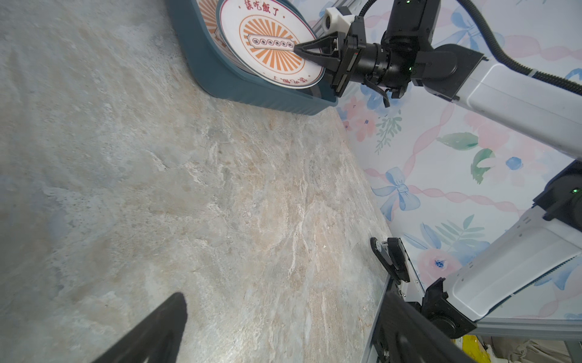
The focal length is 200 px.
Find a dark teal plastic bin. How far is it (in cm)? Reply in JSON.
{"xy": [227, 82], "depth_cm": 26.7}
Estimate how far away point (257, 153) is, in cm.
33.3
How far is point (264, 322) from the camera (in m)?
0.245
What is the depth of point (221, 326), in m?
0.209
